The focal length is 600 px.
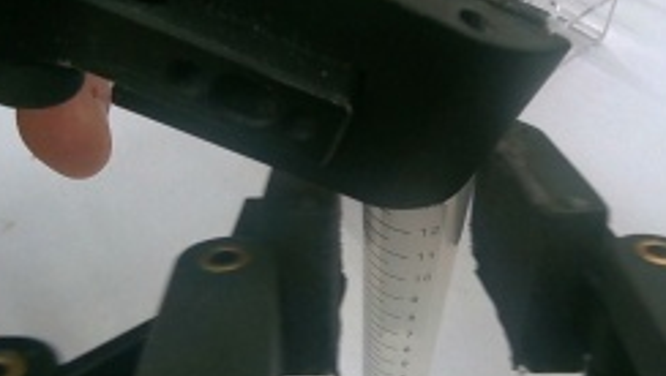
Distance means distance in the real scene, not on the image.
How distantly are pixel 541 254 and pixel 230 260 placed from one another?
0.038 meters

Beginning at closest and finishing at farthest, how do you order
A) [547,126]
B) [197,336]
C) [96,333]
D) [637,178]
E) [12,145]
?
1. [197,336]
2. [96,333]
3. [637,178]
4. [547,126]
5. [12,145]

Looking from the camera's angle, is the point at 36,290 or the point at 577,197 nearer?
the point at 577,197

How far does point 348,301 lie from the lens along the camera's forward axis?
8.44 inches

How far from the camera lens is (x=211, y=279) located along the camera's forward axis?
0.216ft

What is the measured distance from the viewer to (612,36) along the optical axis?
298mm

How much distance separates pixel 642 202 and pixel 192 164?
18.8 centimetres

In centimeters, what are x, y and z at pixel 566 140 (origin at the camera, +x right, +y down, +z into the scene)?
(10.2, -2.1, 25.2)

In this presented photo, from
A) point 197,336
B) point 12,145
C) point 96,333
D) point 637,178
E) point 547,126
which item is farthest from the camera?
point 12,145

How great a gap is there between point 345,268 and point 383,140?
0.486 ft

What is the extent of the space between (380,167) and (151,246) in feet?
0.566

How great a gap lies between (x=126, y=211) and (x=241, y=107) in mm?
189

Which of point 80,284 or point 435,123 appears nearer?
point 435,123

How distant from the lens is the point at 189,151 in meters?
0.268

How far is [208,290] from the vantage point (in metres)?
0.064

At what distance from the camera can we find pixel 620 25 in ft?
0.995

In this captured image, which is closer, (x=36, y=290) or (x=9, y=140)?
(x=36, y=290)

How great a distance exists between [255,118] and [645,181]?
0.212 metres

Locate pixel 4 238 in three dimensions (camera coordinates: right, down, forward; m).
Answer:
(-0.131, 0.020, 0.244)

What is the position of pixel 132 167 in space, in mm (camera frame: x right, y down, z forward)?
(-87, -9, 264)

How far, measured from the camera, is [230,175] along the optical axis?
256 millimetres

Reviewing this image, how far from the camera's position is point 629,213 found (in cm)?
22.7

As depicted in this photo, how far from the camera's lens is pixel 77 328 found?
0.707 feet
